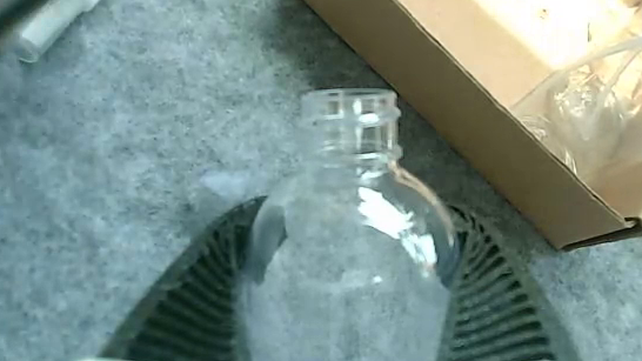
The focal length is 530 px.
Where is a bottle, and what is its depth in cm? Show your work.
Position in the image: (349, 267)
Endpoints: (249, 241), (455, 241)
Apparent size = 455 - 249 = 206 px
Real size ~ 4.2 cm
Depth = focal length * real size / apparent size = 530 * 4.2 / 206 = 10.8 cm
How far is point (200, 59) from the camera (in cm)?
18.5
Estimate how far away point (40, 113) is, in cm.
16.1
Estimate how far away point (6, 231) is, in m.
0.145
